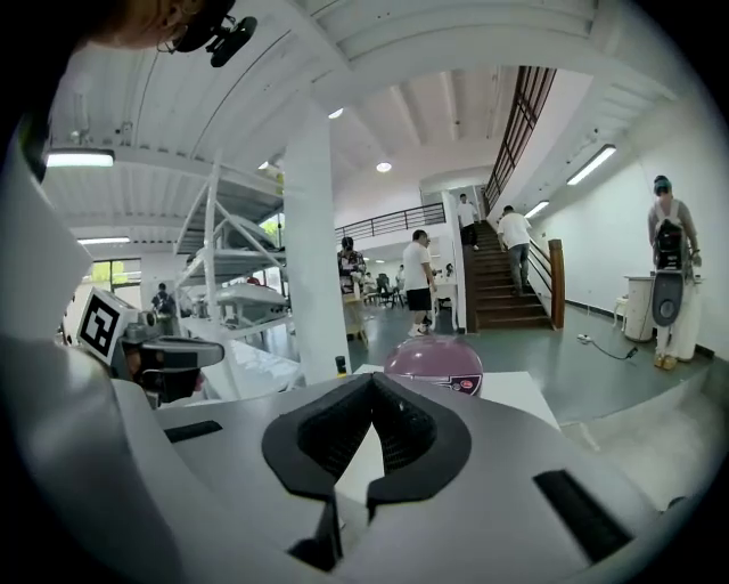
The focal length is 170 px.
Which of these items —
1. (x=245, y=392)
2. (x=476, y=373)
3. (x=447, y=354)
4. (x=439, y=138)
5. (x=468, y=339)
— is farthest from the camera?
(x=439, y=138)

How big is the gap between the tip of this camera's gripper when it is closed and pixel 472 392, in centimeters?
31.4

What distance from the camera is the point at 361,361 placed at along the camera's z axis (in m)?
2.112

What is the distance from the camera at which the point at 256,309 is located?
878 millimetres

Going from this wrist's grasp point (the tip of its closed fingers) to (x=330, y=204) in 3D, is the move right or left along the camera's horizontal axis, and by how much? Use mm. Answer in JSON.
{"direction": "left", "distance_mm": 274}

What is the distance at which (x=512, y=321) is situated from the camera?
2.175 meters

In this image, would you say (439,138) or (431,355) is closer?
(431,355)

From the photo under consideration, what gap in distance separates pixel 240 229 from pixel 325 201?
1.770ft

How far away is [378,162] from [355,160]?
1.038m

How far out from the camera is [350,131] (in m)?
4.573

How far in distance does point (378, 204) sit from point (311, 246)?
273.52 inches

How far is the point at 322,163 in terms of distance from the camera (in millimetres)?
1001

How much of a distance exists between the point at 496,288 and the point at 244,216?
12.437 feet

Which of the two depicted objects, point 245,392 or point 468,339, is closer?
point 245,392

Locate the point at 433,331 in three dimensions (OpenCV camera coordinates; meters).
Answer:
(1.003, 0.682, 2.729)

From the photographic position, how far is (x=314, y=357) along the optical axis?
957 millimetres

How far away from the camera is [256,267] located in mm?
1309

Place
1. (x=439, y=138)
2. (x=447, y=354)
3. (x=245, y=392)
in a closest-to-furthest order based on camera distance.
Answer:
(x=447, y=354) → (x=245, y=392) → (x=439, y=138)

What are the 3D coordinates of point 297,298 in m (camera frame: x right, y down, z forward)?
(-0.441, 0.047, 0.963)

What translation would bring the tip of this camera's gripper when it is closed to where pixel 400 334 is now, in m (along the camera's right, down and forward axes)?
(0.476, 0.708, 2.763)

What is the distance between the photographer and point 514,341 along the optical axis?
5.850 feet

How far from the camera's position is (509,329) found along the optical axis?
7.095 feet

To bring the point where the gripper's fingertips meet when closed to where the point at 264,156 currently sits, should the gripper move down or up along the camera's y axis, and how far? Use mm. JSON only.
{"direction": "up", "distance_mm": 1377}

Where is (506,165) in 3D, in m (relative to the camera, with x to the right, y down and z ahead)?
(3.015, -2.812, 2.790)

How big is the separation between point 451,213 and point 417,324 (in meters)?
1.801

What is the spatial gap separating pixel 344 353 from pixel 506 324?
247.1 cm

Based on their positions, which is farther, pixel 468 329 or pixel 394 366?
pixel 468 329
